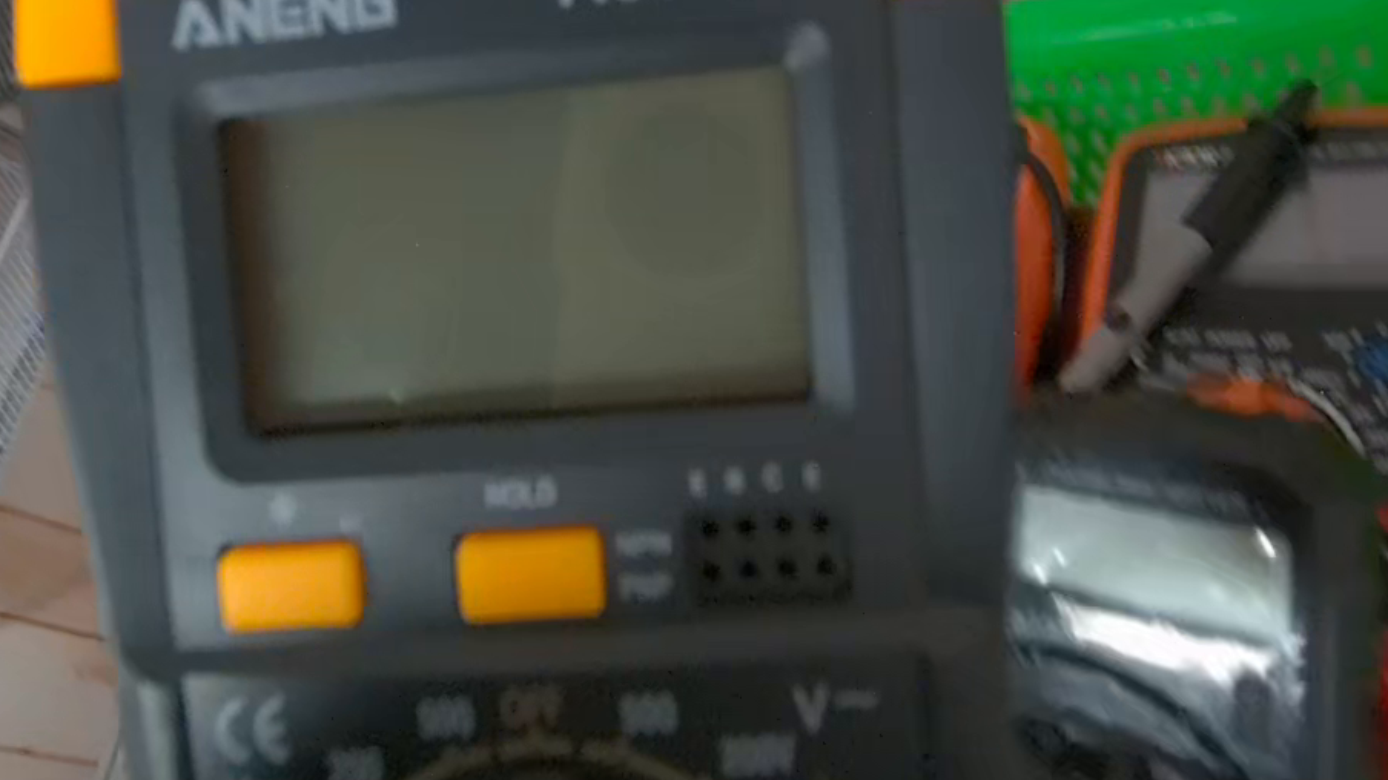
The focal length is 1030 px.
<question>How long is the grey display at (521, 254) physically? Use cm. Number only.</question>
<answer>3.8</answer>
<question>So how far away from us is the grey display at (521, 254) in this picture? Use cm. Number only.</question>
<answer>6.9</answer>
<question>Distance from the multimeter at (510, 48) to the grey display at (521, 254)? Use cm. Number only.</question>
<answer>1.3</answer>
